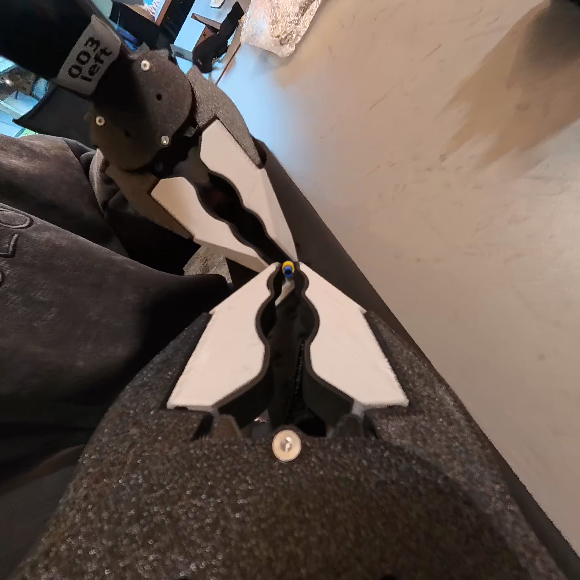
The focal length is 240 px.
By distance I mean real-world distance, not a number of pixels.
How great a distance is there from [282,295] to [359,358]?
103 millimetres

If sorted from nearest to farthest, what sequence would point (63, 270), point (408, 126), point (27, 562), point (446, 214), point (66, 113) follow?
1. point (27, 562)
2. point (446, 214)
3. point (408, 126)
4. point (63, 270)
5. point (66, 113)

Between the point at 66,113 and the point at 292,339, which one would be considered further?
the point at 66,113

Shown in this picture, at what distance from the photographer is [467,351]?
0.372 ft

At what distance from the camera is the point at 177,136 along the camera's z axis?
153mm

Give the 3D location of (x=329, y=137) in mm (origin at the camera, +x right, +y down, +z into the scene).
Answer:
(36, -142, 226)

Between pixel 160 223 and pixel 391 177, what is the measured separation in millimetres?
161

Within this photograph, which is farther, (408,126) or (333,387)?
(408,126)

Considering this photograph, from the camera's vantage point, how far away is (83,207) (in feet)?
0.900

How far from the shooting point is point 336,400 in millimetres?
67

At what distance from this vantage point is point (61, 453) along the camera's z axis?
164 millimetres

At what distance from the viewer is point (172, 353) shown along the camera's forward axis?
7.8 centimetres

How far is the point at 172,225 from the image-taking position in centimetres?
16.2

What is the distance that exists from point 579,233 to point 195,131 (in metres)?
0.202

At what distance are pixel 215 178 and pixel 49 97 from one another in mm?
1328

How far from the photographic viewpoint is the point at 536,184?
11.5 cm

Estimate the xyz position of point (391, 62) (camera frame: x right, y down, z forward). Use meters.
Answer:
(0.084, -0.189, 0.202)
